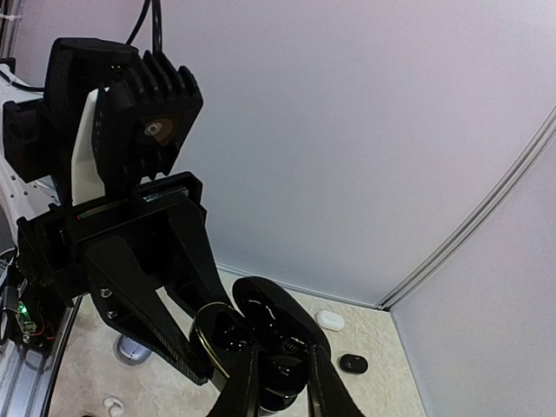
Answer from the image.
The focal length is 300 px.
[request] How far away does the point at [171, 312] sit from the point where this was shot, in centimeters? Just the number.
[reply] 43.5
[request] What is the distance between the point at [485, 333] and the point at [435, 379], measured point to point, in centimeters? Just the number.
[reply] 16.2
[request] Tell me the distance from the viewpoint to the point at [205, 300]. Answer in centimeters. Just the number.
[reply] 13.2
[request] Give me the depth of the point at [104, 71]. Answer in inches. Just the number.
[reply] 6.0
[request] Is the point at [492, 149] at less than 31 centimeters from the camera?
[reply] Nope
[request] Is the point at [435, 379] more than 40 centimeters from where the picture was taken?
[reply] Yep
